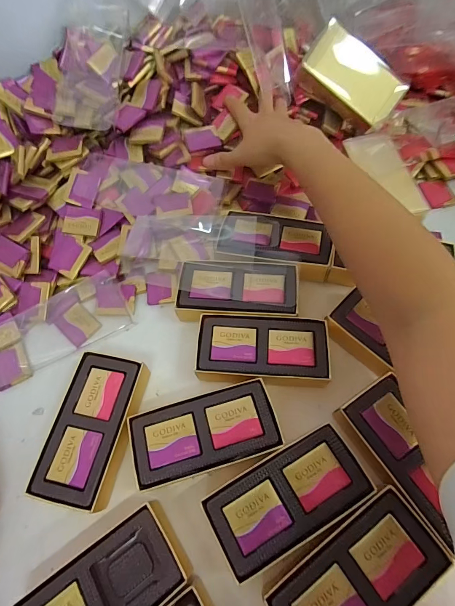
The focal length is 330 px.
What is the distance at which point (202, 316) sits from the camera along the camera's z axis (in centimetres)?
30.4

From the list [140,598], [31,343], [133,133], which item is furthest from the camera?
[133,133]

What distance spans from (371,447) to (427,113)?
1.348 ft

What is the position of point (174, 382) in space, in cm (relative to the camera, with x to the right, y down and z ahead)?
(-5.0, 7.5, 31.1)

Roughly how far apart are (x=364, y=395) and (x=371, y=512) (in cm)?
8.0

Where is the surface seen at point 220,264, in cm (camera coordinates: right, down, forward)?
(-0.7, -3.8, 33.0)

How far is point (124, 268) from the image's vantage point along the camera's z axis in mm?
352

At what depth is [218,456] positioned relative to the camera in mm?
253

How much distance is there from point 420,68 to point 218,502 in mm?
560

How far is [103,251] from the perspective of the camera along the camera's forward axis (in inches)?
13.93

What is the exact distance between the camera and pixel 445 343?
7.62 inches

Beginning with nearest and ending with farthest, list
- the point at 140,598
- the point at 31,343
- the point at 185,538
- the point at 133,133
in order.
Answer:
the point at 140,598 < the point at 185,538 < the point at 31,343 < the point at 133,133

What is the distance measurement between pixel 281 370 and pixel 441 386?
119 mm

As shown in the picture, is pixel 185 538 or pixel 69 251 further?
pixel 69 251

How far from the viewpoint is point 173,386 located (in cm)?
31.0

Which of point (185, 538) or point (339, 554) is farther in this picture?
point (185, 538)

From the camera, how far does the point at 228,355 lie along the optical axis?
11.31 inches

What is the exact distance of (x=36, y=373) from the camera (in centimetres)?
32.0

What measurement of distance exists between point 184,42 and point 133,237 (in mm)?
263

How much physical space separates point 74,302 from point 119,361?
0.337 ft

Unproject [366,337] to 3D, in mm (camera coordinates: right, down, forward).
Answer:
(119, 30, 283)

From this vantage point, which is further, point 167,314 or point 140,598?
point 167,314

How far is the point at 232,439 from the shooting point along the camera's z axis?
0.257 meters
